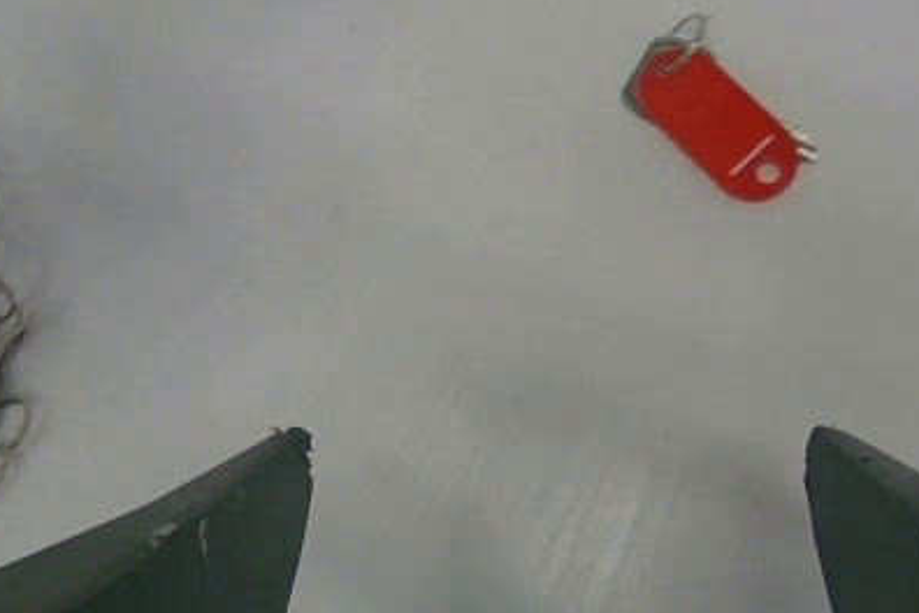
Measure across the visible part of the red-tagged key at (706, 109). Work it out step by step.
Physical span ~ 5.2 cm
Edge pixels: (652, 45), (778, 194)
Apparent span = sqrt((778 - 652)**2 + (194 - 45)**2) = 195 px
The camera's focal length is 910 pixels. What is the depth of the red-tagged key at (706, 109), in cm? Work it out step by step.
Depth = focal length * physical span / apparent span = 910 * 5.2 / 195 = 24.3 cm
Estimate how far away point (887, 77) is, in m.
0.228
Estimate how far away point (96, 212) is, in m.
0.251
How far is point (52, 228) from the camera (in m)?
0.252
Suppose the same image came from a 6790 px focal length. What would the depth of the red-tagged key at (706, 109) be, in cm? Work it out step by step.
Depth = focal length * physical span / apparent span = 6790 * 5.2 / 195 = 181.1 cm
